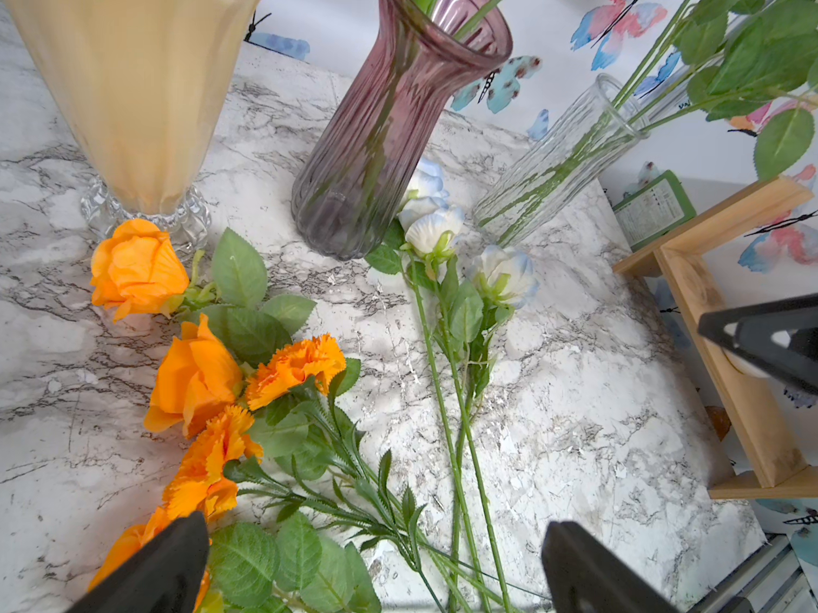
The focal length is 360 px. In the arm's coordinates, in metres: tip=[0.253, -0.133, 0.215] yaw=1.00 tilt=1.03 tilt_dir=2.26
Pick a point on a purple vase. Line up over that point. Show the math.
Purple vase: at (353, 181)
Going straight down, the gripper lands at: (252, 535)
Gap right in the image ≈ 0.033 m
Gap up in the image ≈ 0.245 m
Image right, in the arm's axes = (cos(yaw), sin(yaw)) = (cos(1.00), sin(1.00)) = (0.540, 0.841)
Image up, in the arm's axes = (-sin(yaw), cos(yaw)) = (-0.841, 0.540)
Move = gap right × image right + gap up × image up = 0.033 × (0.540, 0.841) + 0.245 × (-0.841, 0.540) = (-0.188, 0.160) m
Goal = tip + move = (0.253, -0.133) + (-0.188, 0.160) = (0.065, 0.027) m
Length of the move = √((-0.188)² + 0.160²) = 0.247 m
Lined up already (within 0.02 m)? 0.247 ≥ 0.02, so no
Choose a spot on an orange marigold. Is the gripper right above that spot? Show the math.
Orange marigold: at (312, 357)
Going straight down, the gripper lands at: (252, 535)
Gap right in the image ≈ 0.016 m
Gap up in the image ≈ 0.099 m
Image right, in the arm's axes = (cos(yaw), sin(yaw)) = (cos(1.00), sin(1.00)) = (0.540, 0.841)
Image up, in the arm's axes = (-sin(yaw), cos(yaw)) = (-0.841, 0.540)
Move = gap right × image right + gap up × image up = 0.016 × (0.540, 0.841) + 0.099 × (-0.841, 0.540) = (-0.075, 0.067) m
Goal = tip + move = (0.253, -0.133) + (-0.075, 0.067) = (0.178, -0.066) m
Length of the move = √((-0.075)² + 0.067²) = 0.101 m
Lined up (within 0.02 m)? 0.101 ≥ 0.02, so no
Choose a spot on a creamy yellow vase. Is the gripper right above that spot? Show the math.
Creamy yellow vase: at (136, 61)
Going straight down, the gripper lands at: (252, 535)
Gap right in the image ≈ -0.100 m
Gap up in the image ≈ 0.175 m
Image right, in the arm's axes = (cos(yaw), sin(yaw)) = (cos(1.00), sin(1.00)) = (0.540, 0.841)
Image up, in the arm's axes = (-sin(yaw), cos(yaw)) = (-0.841, 0.540)
Move = gap right × image right + gap up × image up = -0.100 × (0.540, 0.841) + 0.175 × (-0.841, 0.540) = (-0.201, 0.010) m
Goal = tip + move = (0.253, -0.133) + (-0.201, 0.010) = (0.052, -0.123) m
Length of the move = √((-0.201)² + 0.010²) = 0.201 m
Lined up (within 0.02 m)? 0.201 ≥ 0.02, so no
